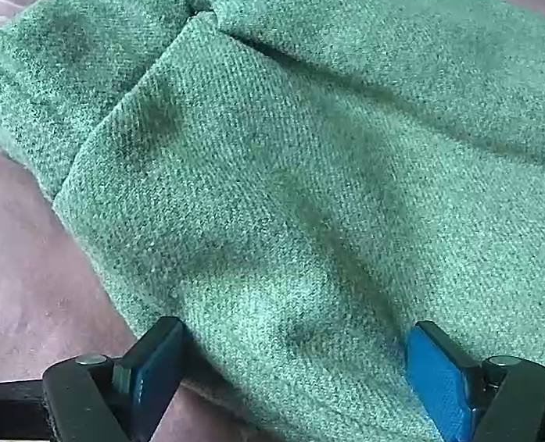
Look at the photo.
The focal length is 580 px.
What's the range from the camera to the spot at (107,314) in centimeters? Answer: 15.6 cm
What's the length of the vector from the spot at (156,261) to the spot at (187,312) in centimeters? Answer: 1.4 cm
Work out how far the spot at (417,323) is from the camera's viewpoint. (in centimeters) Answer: 13.5 cm
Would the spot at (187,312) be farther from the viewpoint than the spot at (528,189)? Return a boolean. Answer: false
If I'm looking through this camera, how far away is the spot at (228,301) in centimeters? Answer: 13.8 cm
